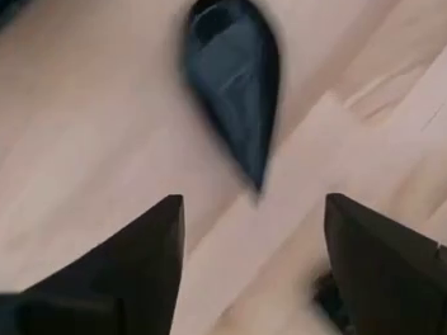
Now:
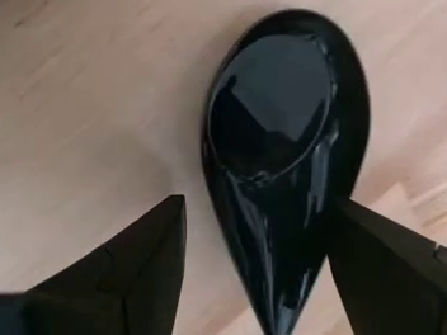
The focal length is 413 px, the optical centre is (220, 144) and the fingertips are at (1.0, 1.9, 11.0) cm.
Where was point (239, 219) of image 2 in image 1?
[213, 115]
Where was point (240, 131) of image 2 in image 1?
[203, 59]
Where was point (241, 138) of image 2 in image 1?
[206, 66]
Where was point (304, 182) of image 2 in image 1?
[248, 85]
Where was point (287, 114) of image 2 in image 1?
[227, 50]
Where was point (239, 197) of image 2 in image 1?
[211, 99]
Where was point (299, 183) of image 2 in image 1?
[243, 86]
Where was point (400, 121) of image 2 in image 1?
[317, 46]
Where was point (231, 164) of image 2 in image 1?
[203, 81]
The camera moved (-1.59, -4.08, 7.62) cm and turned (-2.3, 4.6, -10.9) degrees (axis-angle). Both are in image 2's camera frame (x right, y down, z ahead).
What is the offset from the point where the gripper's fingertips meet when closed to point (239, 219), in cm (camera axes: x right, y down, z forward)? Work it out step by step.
Same point in image 1: (213, 115)
Lens distortion: small
Without the rotation = (213, 115) rotated by (2.3, -4.6, 10.9) degrees = (187, 94)
Shift in y = 94 - 219 = -125 px
Pixels from centre = 94 - 144 = -50 px
Depth = (focal length * move down - pixels from centre * move ahead) / shift = (413 * (-4.08) - (-50) * 7.62) / (-125) = (-1685.04 - (-381)) / (-125) = -1304.04 / (-125) = 10.4 cm
Right of the camera = (x - centre x) * depth / focal length = (239 - 220) * 10.4 / 413 = 0.5 cm
Down from the camera = (y - centre y) * depth / focal length = (219 - 144) * 10.4 / 413 = 1.9 cm
Offset = (right, down, depth) - fingertips = (0.5, 1.9, 10.4) - (1.0, 1.9, 11.0) = (-0.5, 0.0, -0.6) cm
Between the fingers? yes
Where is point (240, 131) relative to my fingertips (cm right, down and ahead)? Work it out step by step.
Same point in image 1: (203, 59)
Lens distortion: small
Without the rotation = (203, 59) rotated by (2.3, -4.6, 10.9) degrees = (188, 36)
Shift in y = 36 - 131 = -95 px
Pixels from centre = 36 - 144 = -108 px
Depth = (focal length * move down - pixels from centre * move ahead) / shift = (413 * (-4.08) - (-108) * 7.62) / (-95) = (-1685.04 - (-822.96)) / (-95) = -862.08 / (-95) = 9.1 cm
Right of the camera = (x - centre x) * depth / focal length = (240 - 220) * 9.1 / 413 = 0.4 cm
Down from the camera = (y - centre y) * depth / focal length = (131 - 144) * 9.1 / 413 = -0.3 cm
Offset = (right, down, depth) - fingertips = (0.4, -0.3, 9.1) - (1.0, 1.9, 11.0) = (-0.6, -2.2, -1.9) cm
Between the fingers? no
